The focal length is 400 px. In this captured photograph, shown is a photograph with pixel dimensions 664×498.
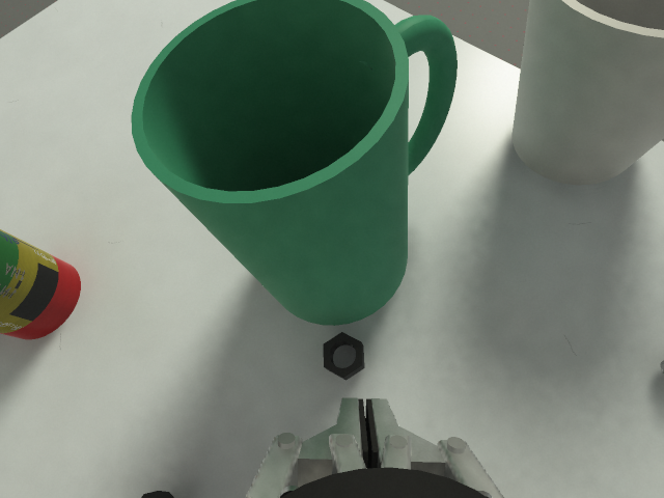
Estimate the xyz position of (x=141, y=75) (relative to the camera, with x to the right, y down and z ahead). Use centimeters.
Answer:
(-13.0, -11.9, 27.2)

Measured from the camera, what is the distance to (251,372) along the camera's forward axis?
17.4 centimetres

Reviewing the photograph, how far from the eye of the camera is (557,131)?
15.8 cm

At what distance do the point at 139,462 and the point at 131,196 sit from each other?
13.9 centimetres

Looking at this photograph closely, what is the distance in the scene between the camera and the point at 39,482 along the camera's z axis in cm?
17.0

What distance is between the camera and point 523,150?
189mm

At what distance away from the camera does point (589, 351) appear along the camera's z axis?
15.5 cm

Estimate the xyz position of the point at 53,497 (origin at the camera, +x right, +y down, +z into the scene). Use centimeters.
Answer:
(-11.7, 10.4, 16.7)

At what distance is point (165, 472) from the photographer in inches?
6.43

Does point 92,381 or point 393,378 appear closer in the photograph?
point 393,378

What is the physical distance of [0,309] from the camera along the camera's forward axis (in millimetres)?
171

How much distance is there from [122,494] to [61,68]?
287mm

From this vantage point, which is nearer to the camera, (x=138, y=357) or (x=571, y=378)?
(x=571, y=378)

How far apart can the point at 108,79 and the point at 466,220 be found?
0.258 metres

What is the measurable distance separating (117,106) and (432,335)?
0.802 feet

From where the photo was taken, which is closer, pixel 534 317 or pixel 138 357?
pixel 534 317

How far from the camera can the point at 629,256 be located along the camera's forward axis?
6.60 inches
